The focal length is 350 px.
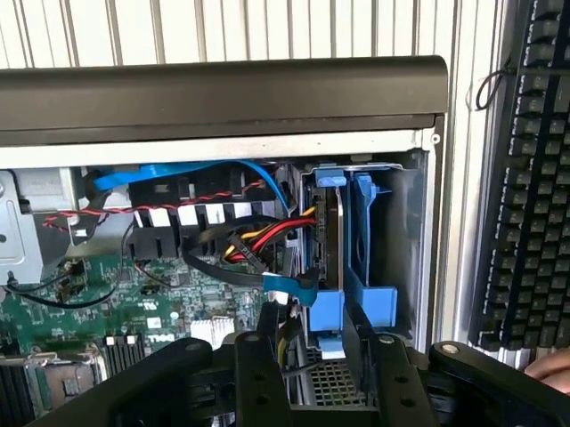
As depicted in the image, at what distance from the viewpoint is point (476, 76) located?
1.138 feet

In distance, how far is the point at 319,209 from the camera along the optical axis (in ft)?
0.653

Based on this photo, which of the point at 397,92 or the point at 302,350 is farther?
the point at 302,350

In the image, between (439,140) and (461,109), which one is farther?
(461,109)

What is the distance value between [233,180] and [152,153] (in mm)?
74

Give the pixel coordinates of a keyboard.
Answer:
(525,178)

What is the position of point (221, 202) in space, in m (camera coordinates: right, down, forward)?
(-0.045, -0.011, 0.251)

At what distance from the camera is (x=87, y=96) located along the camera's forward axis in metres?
0.170

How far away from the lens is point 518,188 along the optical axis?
34.0cm

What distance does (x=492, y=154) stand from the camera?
362 mm

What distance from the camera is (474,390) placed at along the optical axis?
0.092 m

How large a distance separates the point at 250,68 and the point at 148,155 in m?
0.068

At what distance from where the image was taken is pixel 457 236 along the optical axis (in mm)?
385

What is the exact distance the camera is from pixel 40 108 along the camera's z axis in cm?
17.0

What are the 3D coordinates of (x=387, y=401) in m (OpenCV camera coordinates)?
(0.022, 0.040, 0.075)

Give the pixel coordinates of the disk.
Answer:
(328, 239)

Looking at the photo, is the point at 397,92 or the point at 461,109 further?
the point at 461,109

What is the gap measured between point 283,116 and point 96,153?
9.7 cm

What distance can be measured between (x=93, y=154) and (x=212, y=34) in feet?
0.682
